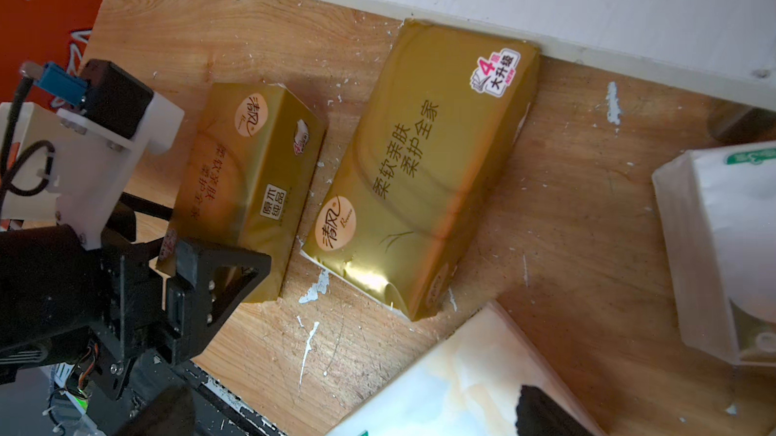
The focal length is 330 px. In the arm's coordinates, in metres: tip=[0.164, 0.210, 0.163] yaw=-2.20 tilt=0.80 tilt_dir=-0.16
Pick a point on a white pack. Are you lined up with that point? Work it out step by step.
White pack: at (432, 415)
Spot straight below the gripper: (434, 358)
Gap right in the image ≈ -0.001 m
Gap up in the image ≈ -0.027 m
Image right, in the arm's axes = (cos(yaw), sin(yaw)) = (cos(-2.20), sin(-2.20)) = (-0.589, -0.808)
Image up, in the arm's axes = (-sin(yaw), cos(yaw)) = (0.808, -0.589)
Move = gap right × image right + gap up × image up = -0.001 × (-0.589, -0.808) + (-0.027) × (0.808, -0.589) = (-0.021, 0.017) m
Target = tip + move = (0.164, 0.210) + (-0.021, 0.017) = (0.143, 0.227) m
Distance to move = √((-0.021)² + 0.017²) = 0.027 m
Lined up (within 0.02 m)? 0.027 ≥ 0.02, so no
